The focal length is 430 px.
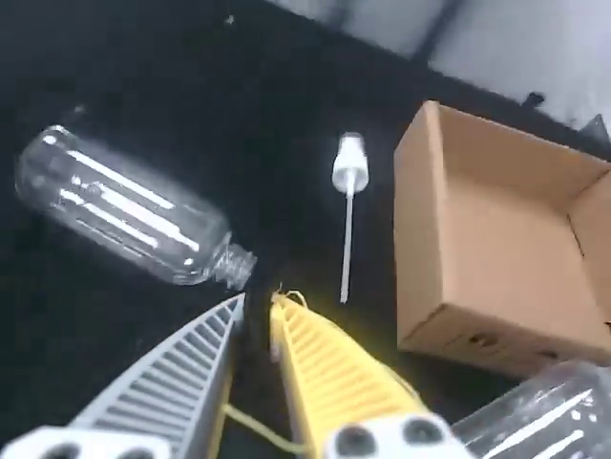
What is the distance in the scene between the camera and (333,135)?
31.3 centimetres

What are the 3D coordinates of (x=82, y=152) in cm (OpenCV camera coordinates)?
(-10.4, -3.5, 21.4)

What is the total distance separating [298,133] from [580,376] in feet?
0.695

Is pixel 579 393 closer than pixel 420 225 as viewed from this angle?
Yes

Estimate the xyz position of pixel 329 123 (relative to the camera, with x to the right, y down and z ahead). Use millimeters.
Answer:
(26, -73, 319)

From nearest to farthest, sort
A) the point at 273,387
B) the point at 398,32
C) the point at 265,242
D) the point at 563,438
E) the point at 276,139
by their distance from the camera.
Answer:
1. the point at 563,438
2. the point at 273,387
3. the point at 265,242
4. the point at 276,139
5. the point at 398,32

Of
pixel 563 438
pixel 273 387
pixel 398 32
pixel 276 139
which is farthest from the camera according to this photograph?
pixel 398 32

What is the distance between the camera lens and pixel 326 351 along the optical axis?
0.352 ft

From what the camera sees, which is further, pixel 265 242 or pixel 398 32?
pixel 398 32

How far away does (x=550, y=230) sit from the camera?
31.2 centimetres

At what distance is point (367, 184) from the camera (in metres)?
0.291

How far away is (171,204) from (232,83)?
144 millimetres

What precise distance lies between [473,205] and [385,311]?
0.117m

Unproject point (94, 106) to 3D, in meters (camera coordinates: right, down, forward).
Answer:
(-0.125, -0.073, 0.273)

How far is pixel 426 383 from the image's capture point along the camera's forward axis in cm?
22.1

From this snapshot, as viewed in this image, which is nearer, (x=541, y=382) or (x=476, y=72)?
(x=541, y=382)

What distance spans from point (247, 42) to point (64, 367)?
27.5cm

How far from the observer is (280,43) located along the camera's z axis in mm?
364

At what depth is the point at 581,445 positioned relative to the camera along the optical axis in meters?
0.164

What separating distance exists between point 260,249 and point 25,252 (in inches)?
4.48

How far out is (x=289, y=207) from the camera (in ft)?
0.861

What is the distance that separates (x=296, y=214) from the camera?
10.27 inches
